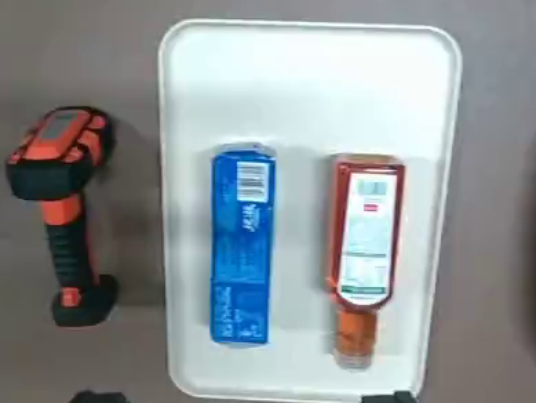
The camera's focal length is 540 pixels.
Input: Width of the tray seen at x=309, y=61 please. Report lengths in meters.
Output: around 0.272 meters
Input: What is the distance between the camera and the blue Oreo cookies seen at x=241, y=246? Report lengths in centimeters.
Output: around 46.9 centimeters
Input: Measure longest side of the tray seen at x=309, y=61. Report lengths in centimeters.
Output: around 38.2 centimeters
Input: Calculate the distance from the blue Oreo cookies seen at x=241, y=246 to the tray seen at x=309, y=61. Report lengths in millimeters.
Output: around 175 millimeters
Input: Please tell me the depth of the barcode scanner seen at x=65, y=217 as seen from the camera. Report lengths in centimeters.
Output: around 45.3 centimeters
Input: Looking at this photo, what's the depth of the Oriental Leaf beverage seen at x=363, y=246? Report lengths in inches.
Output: around 18.1 inches
